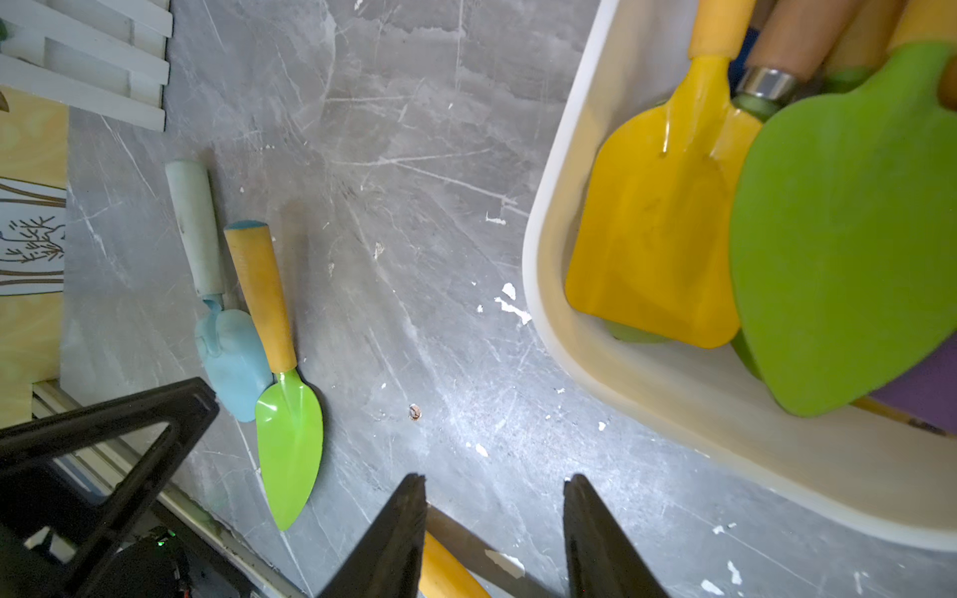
<question>To aim straight at the yellow handle at 247,235, how far up or down in the end effector's frame should the gripper travel? Answer in a sentence.</question>
<answer>Shift 25 mm up to line up.</answer>
<question>If the gripper moves 80 mm in the direction it points, is it still short of the yellow handle at 247,235, or not?</question>
<answer>Yes.</answer>
<question>Give me the side offset to the shovel at 227,339, measured from the fingertips. Answer in a sentence.</question>
<answer>I'd say 207 mm to the left.</answer>
<question>teleop check: sideways distance from claw to the yellow handle at 247,235? Answer in a sentence.</question>
<answer>I'd say 160 mm to the left.</answer>
